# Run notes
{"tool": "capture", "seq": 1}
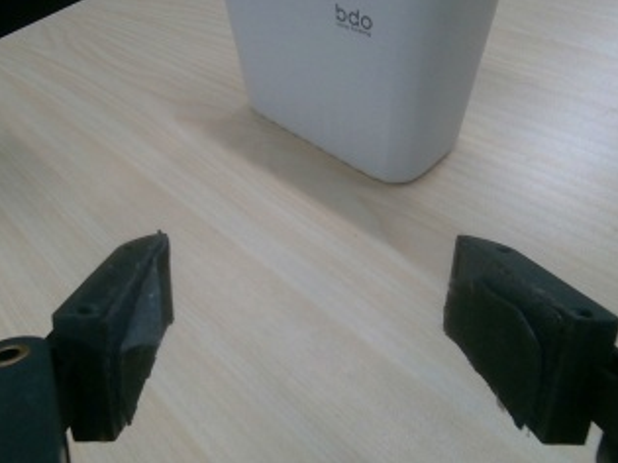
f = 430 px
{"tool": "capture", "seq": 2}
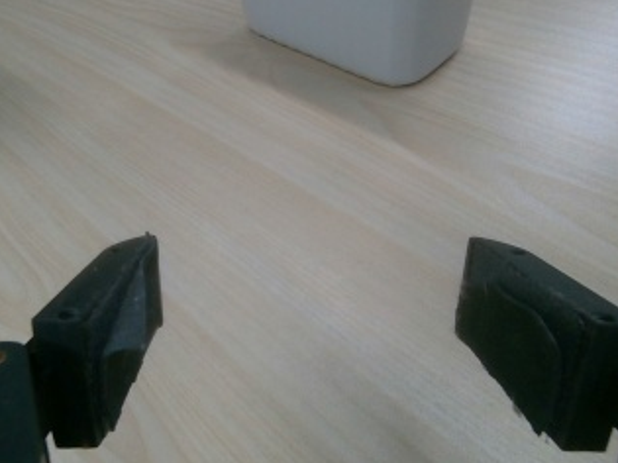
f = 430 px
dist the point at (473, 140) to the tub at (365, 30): 8 cm
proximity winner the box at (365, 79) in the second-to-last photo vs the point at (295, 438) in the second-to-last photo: the point at (295, 438) in the second-to-last photo
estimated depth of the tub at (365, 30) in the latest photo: 23 cm
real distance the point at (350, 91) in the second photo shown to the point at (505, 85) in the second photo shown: 8 cm
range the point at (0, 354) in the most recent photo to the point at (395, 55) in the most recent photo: 22 cm
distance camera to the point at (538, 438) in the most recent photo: 14 cm
